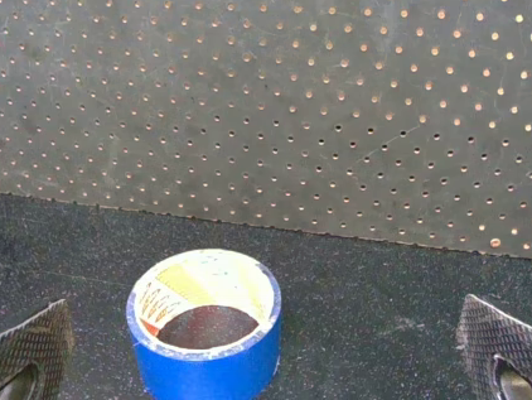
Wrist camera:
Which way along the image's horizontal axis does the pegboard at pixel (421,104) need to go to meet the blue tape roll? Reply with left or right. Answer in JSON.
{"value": "left"}

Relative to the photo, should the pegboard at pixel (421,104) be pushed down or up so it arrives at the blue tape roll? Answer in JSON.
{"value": "down"}

